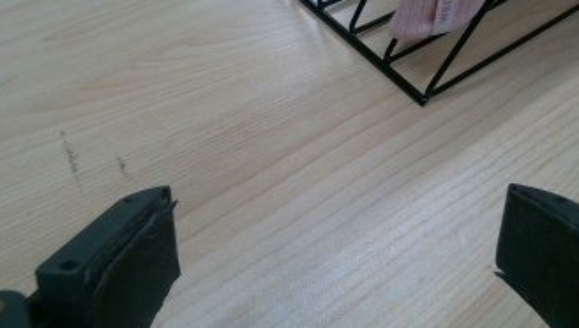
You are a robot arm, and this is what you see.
The distance between the lens and the surface at (94, 268) is 6.5 cm.
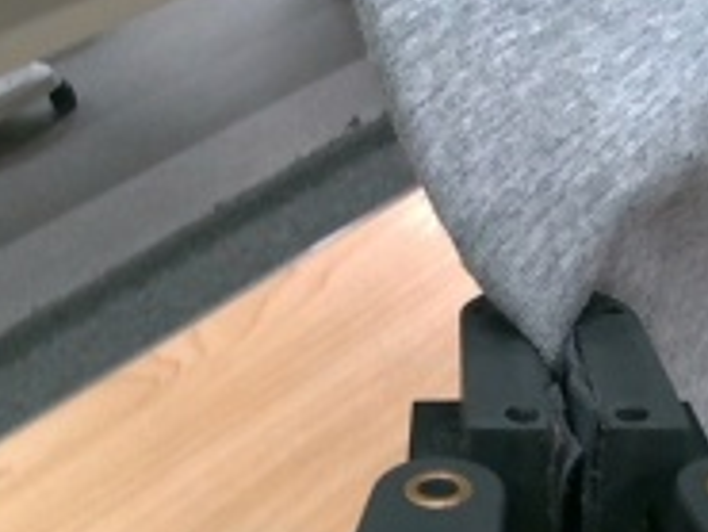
The distance between the lens and the surface at (392, 445) is 33.0 cm.
